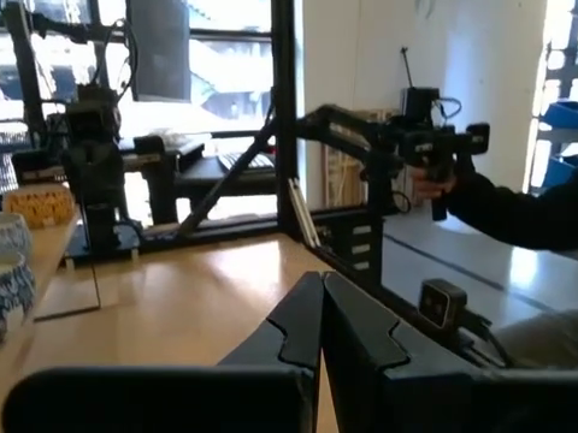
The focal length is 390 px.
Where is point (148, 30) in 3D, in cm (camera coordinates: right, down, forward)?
(-39.7, -52.5, 109.3)

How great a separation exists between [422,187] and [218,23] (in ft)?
9.27

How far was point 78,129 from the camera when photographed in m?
0.53

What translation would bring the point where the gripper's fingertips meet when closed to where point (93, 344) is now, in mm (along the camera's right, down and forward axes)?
(-234, 128, 332)

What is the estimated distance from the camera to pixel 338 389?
8.3cm

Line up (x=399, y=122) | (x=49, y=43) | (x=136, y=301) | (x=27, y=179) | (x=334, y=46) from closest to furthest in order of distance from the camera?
(x=27, y=179) → (x=136, y=301) → (x=399, y=122) → (x=49, y=43) → (x=334, y=46)

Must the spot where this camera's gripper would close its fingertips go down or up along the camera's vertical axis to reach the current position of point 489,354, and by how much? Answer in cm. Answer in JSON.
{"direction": "down", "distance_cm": 12.2}

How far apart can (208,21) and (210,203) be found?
2756 mm

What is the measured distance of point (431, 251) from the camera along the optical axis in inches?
118.48

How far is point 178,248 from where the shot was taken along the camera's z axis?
0.74m

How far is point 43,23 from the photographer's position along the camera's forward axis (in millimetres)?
1055

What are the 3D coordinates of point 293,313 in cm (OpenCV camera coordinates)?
(0.1, 1.9, 7.7)

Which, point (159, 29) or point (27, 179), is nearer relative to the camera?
point (27, 179)

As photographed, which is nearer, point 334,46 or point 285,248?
point 285,248

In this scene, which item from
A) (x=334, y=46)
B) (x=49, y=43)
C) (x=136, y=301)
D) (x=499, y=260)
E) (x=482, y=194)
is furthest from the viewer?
(x=334, y=46)

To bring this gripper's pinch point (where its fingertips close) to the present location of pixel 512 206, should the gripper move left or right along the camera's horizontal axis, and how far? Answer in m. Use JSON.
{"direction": "right", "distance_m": 0.410}

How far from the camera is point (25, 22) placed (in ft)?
3.20

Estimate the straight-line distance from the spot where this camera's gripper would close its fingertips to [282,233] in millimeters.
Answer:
710

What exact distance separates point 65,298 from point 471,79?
3.83m

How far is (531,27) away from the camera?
3.36 m

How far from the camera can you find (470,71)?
352.6 cm

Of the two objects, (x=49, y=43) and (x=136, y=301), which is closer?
(x=136, y=301)

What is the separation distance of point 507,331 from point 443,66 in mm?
3350

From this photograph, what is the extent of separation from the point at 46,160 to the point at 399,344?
1.841 feet

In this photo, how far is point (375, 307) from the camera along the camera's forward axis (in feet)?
0.26

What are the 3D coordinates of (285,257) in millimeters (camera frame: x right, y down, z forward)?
(-6, 74, 693)

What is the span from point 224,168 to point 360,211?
49.3cm
